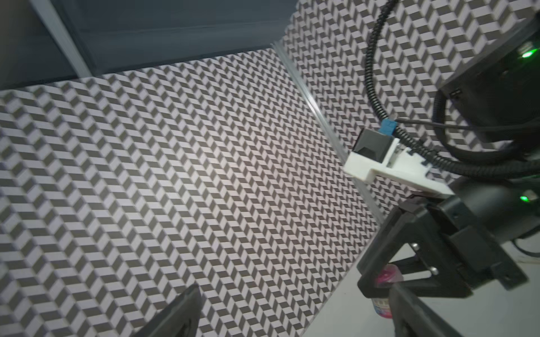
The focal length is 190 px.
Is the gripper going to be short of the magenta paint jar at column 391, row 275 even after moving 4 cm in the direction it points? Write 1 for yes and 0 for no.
1
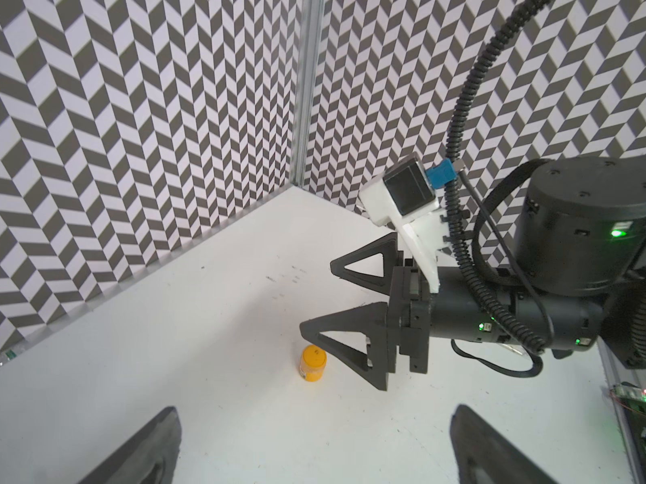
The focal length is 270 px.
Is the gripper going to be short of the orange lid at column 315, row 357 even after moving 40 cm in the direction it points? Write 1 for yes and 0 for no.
0
